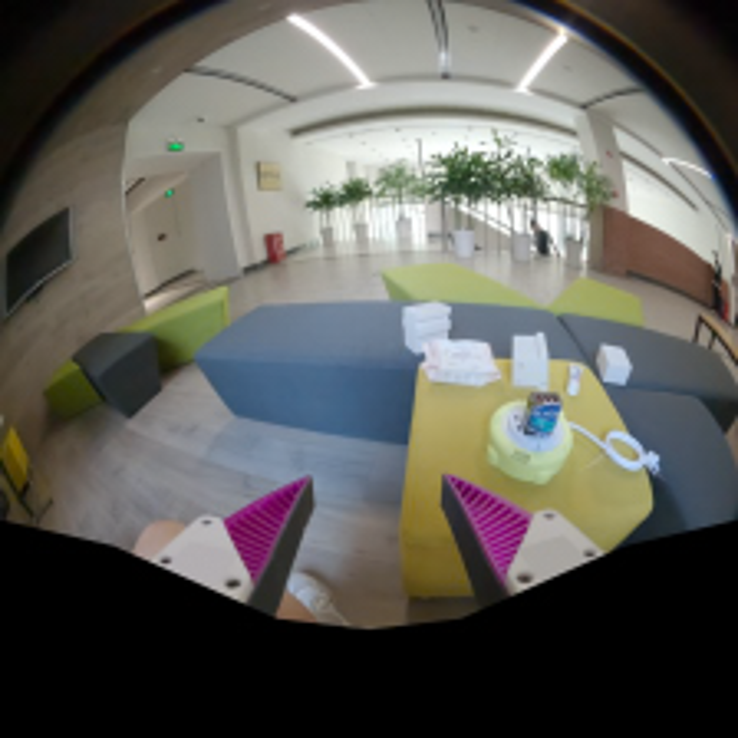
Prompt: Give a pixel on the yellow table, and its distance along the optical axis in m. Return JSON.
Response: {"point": [446, 443], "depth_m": 0.4}

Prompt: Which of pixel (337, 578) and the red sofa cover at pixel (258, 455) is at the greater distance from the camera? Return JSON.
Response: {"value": null}

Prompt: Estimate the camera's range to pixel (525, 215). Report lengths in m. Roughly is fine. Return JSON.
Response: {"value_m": 3.6}

